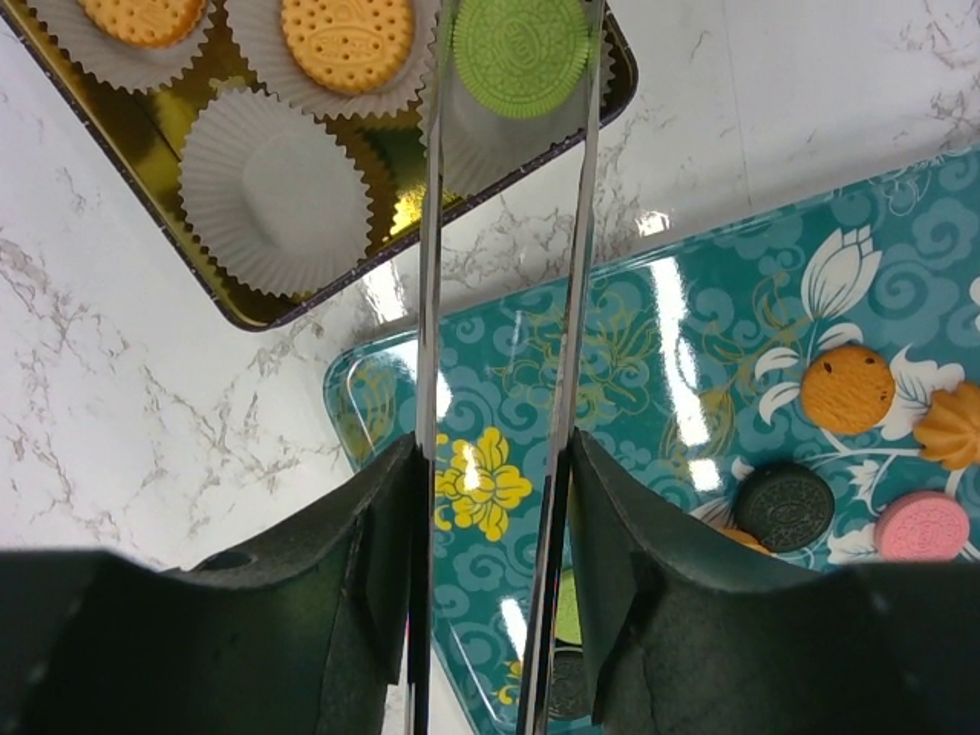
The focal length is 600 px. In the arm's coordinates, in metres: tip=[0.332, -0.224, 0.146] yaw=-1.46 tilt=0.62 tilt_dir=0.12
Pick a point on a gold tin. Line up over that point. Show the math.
Gold tin: at (245, 313)
Spot straight below the gripper: (496, 337)
Offset right in the image ~ -0.094 m
Offset up in the image ~ 0.020 m
Image right, in the arm's axes = (cos(yaw), sin(yaw)) = (cos(-1.46), sin(-1.46)) = (0.111, -0.994)
Image up, in the arm's axes = (-sin(yaw), cos(yaw)) = (0.994, 0.111)
Move = offset right * image right + offset up * image up = -0.094 * (0.111, -0.994) + 0.020 * (0.994, 0.111) = (0.009, 0.096) m
New position = tip + move = (0.332, -0.224) + (0.009, 0.096) = (0.341, -0.128) m
Distance to move = sqrt(0.009**2 + 0.096**2) = 0.096 m
Lined up to begin with (within 0.02 m)? 0.096 >= 0.02, so no
